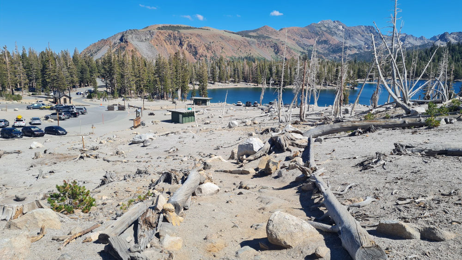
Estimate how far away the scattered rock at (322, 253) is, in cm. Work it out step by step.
Endpoints: (314, 252), (330, 252)
True span ≈ 31.3 cm
Apparent span = 330 − 314 = 16 px
Focal length ≈ 290 px
Depth = focal length × true span / apparent span = 290 × 31.3 / 16 = 567.3 cm
